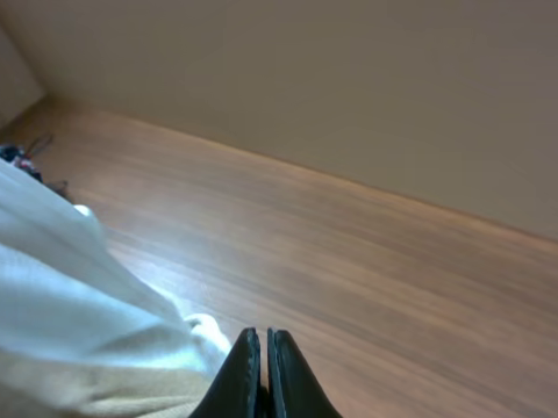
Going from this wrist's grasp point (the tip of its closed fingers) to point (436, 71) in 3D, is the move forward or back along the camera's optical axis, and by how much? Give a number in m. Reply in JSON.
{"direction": "forward", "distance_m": 0.302}

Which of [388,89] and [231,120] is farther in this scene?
[231,120]

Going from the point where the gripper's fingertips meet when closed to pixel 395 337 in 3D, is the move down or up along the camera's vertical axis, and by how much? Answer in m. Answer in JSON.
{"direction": "down", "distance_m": 0.117}

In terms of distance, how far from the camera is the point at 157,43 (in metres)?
0.562

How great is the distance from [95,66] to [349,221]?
1.765ft

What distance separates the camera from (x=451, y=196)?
1.719 ft

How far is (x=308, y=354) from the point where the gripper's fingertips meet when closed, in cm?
37.7

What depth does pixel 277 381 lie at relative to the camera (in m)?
0.067

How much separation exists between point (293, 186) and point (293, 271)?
15.2cm

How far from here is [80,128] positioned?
30.07 inches

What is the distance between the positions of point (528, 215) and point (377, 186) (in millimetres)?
199

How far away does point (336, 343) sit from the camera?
1.476 feet

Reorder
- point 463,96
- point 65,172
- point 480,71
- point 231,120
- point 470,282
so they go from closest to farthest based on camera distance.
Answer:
point 480,71 → point 463,96 → point 470,282 → point 231,120 → point 65,172

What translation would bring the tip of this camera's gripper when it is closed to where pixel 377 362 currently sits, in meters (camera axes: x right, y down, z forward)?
(0.114, 0.141, 0.337)

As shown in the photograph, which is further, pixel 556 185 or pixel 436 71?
pixel 556 185

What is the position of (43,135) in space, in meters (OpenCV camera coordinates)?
(-0.486, -0.152, 0.763)

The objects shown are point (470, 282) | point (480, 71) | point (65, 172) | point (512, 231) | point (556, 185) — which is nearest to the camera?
point (480, 71)

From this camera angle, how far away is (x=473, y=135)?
17.09 inches

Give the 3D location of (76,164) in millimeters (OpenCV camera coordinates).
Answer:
(-380, -84, 696)

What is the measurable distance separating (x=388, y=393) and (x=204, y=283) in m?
0.264

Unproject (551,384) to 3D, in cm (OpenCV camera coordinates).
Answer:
(28.9, 18.7, 40.2)

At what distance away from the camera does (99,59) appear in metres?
0.662

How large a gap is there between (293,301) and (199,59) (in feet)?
1.206

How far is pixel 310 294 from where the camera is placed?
1.610 ft

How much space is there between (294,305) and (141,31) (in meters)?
0.457

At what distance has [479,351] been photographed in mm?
428
